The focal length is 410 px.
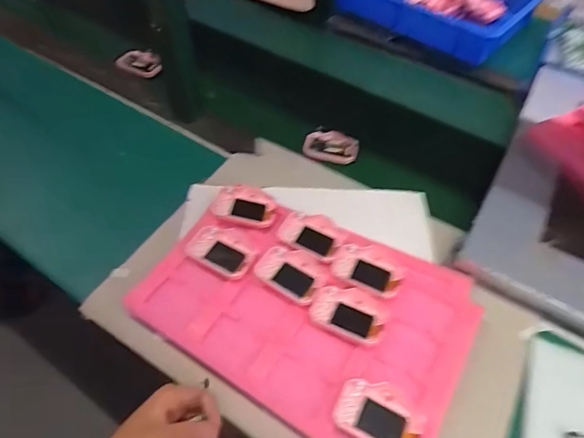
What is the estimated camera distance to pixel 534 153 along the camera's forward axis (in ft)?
2.012

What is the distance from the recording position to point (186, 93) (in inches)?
30.67

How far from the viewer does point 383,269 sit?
0.519 m

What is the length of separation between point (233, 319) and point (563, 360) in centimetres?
38.5

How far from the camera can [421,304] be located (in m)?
0.493

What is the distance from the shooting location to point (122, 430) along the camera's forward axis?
0.384 meters

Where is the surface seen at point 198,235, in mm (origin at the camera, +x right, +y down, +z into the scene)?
(-122, 22, 537)

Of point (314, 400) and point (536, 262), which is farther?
point (536, 262)

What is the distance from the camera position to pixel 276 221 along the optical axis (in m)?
0.551

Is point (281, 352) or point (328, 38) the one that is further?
point (328, 38)

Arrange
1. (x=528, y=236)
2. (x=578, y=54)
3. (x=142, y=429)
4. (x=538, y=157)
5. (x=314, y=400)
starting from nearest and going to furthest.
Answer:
(x=142, y=429) → (x=314, y=400) → (x=528, y=236) → (x=538, y=157) → (x=578, y=54)

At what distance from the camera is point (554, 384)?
46.1cm

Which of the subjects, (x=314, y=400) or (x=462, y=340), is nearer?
(x=314, y=400)

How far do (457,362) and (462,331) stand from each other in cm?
4.0

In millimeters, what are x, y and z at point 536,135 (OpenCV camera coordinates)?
(374, -128, 629)

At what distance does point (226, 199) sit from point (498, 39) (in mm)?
653

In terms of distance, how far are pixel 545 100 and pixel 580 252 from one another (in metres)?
0.312

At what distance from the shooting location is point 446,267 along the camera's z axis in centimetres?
53.3

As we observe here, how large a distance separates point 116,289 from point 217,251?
0.136 meters

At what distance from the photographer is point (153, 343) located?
0.492m

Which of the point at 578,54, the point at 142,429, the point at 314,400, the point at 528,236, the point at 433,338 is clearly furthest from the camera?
the point at 578,54

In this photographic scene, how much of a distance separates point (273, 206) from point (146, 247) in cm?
18.1

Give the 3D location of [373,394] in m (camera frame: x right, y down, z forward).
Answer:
(0.085, 0.183, 0.428)
